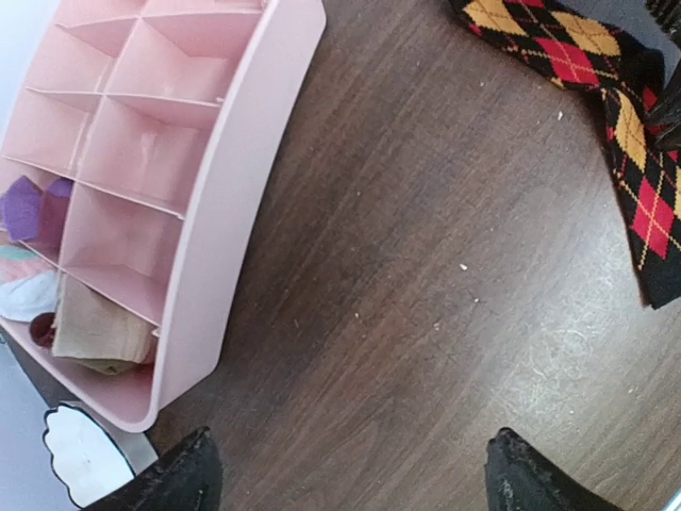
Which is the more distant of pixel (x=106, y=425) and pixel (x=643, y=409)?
pixel (x=106, y=425)
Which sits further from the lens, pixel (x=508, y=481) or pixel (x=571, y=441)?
pixel (x=571, y=441)
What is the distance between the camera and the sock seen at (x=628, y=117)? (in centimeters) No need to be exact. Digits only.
18
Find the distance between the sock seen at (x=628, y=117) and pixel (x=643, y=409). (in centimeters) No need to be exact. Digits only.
20
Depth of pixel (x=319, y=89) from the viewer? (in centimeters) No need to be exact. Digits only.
22
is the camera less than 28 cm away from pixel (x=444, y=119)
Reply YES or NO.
YES
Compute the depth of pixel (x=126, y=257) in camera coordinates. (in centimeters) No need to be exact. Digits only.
24
